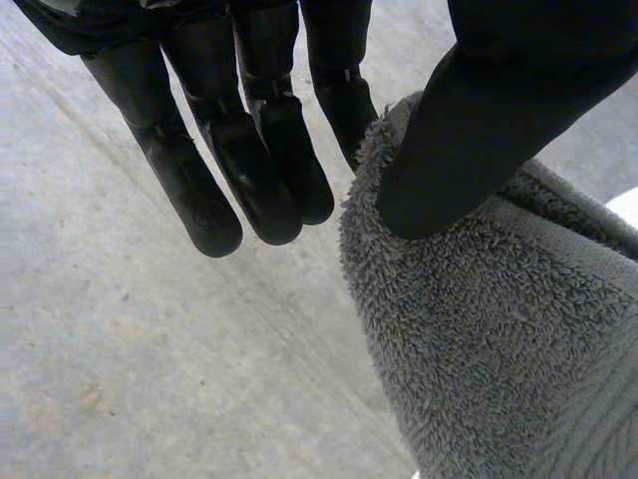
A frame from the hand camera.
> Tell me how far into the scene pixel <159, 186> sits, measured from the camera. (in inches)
It's 25.3 in away.
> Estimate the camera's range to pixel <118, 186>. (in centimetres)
About 62.9 cm from the camera.
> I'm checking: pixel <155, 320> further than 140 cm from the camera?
no
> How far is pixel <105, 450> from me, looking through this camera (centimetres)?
Roughly 51.5 cm.
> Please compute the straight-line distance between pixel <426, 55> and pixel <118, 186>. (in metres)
roughly 0.679 m
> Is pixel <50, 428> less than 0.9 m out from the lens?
yes
